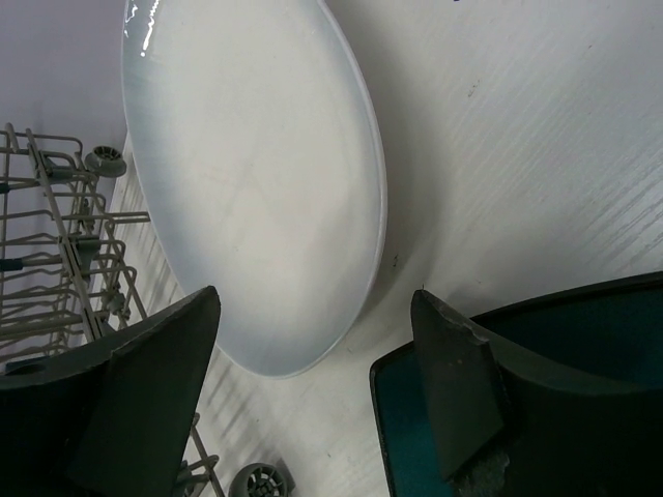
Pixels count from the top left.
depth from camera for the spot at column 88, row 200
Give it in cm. 40.3 cm
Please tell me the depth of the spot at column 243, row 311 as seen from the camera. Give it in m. 0.243 m
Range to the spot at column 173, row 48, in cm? 33.6 cm
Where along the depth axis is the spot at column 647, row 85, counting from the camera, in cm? 11.6 cm
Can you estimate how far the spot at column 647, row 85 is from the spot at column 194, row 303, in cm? 14.8 cm
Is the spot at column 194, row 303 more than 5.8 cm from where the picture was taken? yep
